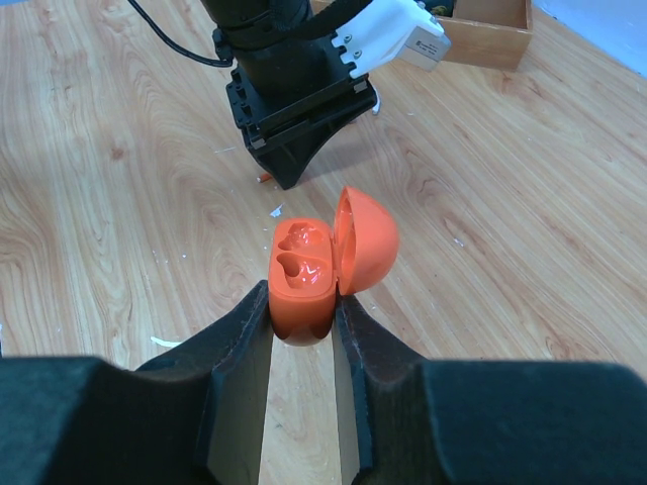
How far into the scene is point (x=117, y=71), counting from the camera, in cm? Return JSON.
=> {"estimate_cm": 45.2}
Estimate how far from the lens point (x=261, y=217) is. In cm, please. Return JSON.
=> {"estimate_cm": 34.4}
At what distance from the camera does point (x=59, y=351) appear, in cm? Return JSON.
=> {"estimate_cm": 27.7}
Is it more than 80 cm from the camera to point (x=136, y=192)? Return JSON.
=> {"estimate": false}
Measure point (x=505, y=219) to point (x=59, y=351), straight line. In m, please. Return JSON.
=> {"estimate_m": 0.372}
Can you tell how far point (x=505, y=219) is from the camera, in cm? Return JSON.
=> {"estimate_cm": 35.0}
